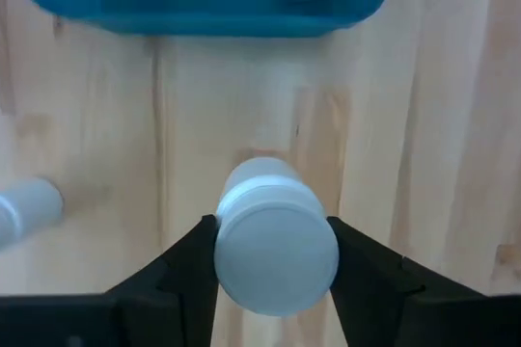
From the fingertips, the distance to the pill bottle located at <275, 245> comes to 2 centimeters.
